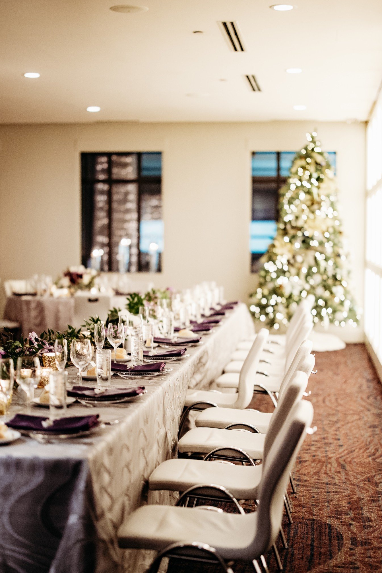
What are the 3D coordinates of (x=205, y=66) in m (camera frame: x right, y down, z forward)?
(0.16, -2.44, 7.73)

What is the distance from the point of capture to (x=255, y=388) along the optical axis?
4.84m

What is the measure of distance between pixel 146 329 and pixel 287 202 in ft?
22.0

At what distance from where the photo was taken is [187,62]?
7536 millimetres

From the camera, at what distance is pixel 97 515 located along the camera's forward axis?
2.09 meters

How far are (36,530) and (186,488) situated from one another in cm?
74

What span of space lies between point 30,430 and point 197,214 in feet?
30.9

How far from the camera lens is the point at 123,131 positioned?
11.6 meters

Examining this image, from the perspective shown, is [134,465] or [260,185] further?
[260,185]

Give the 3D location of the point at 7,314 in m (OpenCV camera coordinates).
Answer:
(-2.29, 0.35, 8.58)

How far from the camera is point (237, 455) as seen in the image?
338 centimetres

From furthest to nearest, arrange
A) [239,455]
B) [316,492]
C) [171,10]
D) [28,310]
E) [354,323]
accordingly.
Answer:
1. [354,323]
2. [28,310]
3. [171,10]
4. [316,492]
5. [239,455]

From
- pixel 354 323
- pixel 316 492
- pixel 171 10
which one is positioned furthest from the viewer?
pixel 354 323

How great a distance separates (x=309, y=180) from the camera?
1023 centimetres

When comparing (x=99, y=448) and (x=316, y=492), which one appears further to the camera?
(x=316, y=492)

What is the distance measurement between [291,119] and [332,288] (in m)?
2.96

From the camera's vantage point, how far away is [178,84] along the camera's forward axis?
8.65 metres

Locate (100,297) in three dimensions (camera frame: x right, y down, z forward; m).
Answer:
(-1.07, 0.13, 8.16)

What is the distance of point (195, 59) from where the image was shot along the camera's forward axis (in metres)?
7.39

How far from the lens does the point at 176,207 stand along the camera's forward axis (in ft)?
38.0

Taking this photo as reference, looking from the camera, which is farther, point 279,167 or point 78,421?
point 279,167

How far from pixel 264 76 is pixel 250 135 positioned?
10.5ft

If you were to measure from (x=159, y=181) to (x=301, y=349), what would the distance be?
8.77 metres
